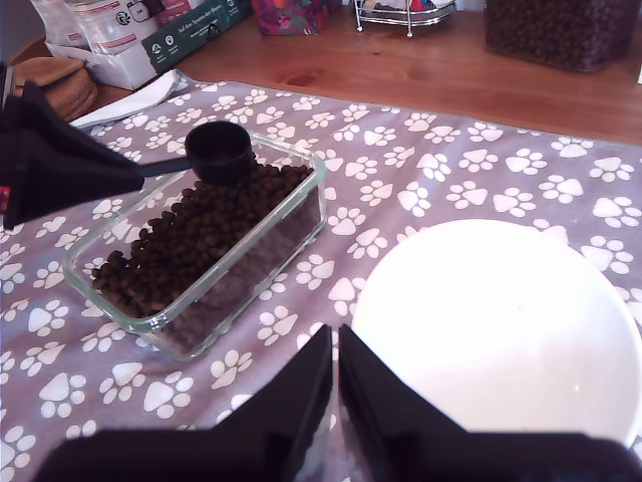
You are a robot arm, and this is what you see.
Question: camera to pixel (383, 116) distance pls
(Unit: inches) Answer in a sentence.
Answer: Pixel (383, 116) has a depth from the camera of 19.1in.

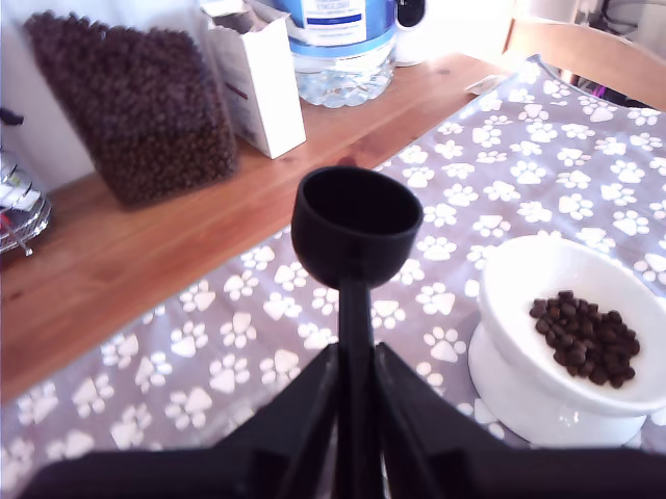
Question: camera to pixel (631, 188) distance pls
(Unit: inches) Answer in a sentence.
Answer: Pixel (631, 188) has a depth from the camera of 18.5in.

